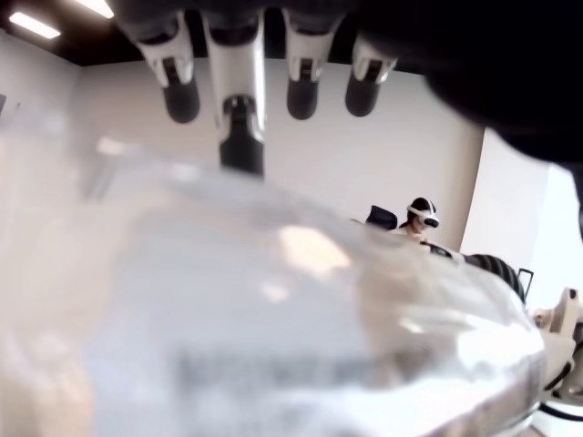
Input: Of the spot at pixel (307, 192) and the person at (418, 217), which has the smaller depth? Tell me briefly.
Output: Should be the person at (418, 217).
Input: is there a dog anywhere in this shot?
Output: no, there's no dog in view.
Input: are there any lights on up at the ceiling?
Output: yes, there are bright lights at the top left.
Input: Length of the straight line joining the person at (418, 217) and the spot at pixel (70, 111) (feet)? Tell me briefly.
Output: About 16.5ft apart.
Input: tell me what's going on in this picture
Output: a shiny, see-through plastic item fills much of the view up close, with dark-tipped robot fingers hanging above it. behind it, someone wearing a headset is off to the right in a room with pale walls.
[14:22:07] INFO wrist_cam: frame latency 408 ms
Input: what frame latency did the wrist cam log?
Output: 408 ms
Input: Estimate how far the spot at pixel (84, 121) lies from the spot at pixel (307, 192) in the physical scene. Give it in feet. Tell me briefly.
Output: roughly 11.2ft
